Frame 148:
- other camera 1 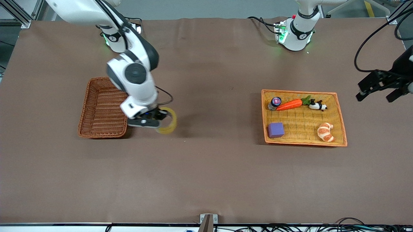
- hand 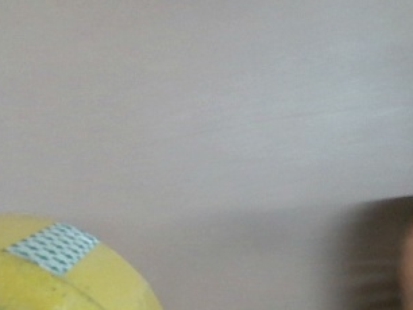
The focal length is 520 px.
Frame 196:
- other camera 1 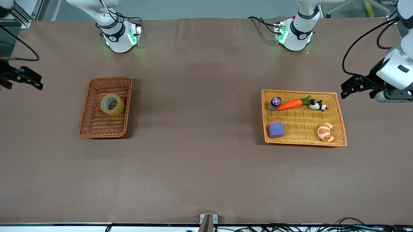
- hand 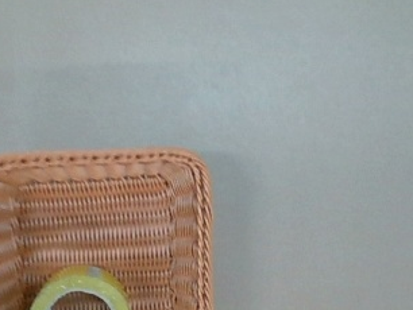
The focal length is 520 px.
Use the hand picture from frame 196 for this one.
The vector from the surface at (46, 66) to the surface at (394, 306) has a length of 50 cm.
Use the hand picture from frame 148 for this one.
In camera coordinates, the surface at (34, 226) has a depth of 13 cm.
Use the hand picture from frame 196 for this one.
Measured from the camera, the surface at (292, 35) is 60 cm away.
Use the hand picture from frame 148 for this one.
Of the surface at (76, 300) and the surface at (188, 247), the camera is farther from the surface at (188, 247).
